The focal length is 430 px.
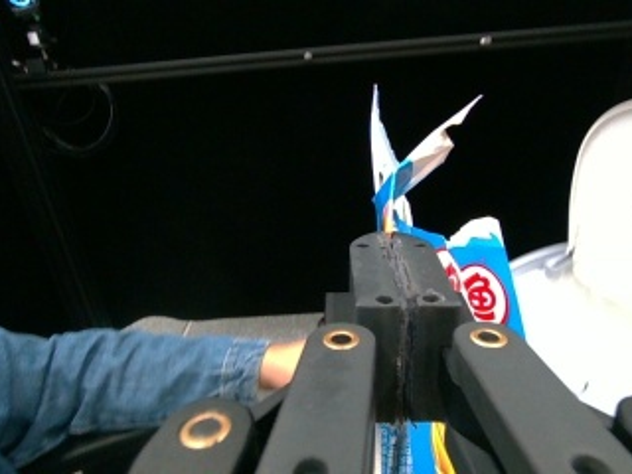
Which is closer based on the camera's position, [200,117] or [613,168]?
[613,168]

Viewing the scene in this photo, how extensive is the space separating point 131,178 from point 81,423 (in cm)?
103.9

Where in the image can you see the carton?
(480,287)

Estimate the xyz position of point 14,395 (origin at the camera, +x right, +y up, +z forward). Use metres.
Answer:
(-0.304, -0.161, 0.457)

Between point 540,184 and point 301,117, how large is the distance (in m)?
0.786

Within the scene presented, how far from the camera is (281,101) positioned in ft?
4.159

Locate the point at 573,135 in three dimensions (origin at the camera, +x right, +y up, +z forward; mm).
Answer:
(792, 313, 1253)

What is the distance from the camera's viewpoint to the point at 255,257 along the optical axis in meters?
1.518

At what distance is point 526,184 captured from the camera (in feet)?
4.345

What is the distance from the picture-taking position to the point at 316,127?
1297mm

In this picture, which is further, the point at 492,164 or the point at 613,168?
the point at 492,164

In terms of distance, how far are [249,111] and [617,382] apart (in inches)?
45.72

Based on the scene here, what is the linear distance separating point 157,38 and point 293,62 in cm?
39.4

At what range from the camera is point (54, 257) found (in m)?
1.375

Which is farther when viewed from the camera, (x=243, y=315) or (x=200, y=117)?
(x=243, y=315)

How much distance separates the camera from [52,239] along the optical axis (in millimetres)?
1351

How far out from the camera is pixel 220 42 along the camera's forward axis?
123.0 centimetres

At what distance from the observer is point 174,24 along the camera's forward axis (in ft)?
3.988
